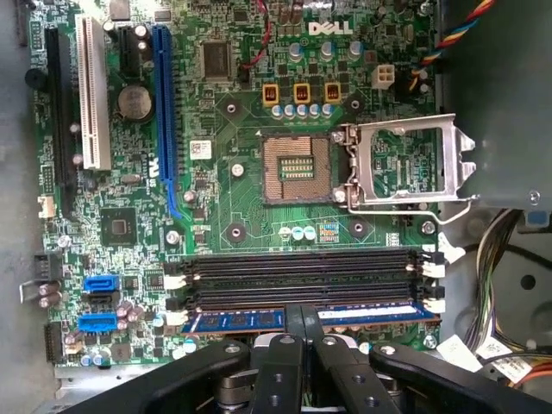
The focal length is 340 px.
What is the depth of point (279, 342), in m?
0.11
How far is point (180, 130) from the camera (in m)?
0.21
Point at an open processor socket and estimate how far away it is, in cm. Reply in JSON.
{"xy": [295, 168], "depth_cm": 20.7}
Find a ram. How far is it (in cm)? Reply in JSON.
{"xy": [233, 321], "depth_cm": 19.1}
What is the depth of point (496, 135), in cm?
16.6
